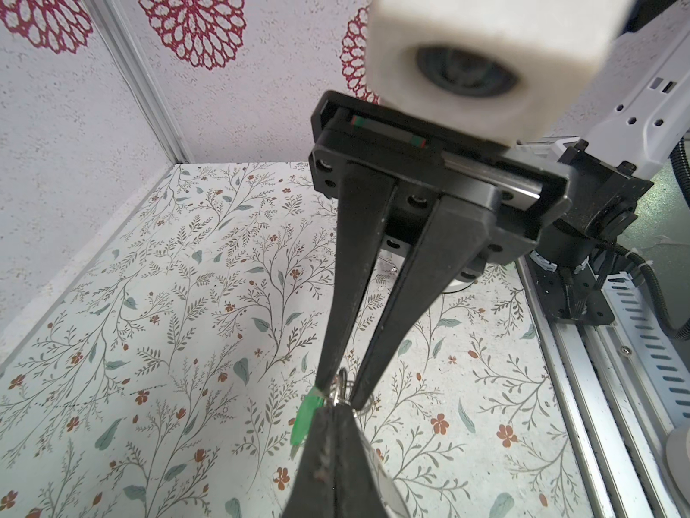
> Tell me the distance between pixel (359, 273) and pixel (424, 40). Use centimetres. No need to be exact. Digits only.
7
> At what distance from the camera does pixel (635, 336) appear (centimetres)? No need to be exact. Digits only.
35
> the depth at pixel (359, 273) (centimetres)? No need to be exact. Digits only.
11
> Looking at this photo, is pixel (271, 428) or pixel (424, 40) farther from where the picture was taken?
pixel (271, 428)
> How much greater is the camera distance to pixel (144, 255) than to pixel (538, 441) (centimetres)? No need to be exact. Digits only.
21
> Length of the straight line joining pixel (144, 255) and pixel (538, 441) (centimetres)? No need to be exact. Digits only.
61
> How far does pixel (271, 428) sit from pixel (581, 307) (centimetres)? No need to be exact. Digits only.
38
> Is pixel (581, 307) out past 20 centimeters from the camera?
Yes.
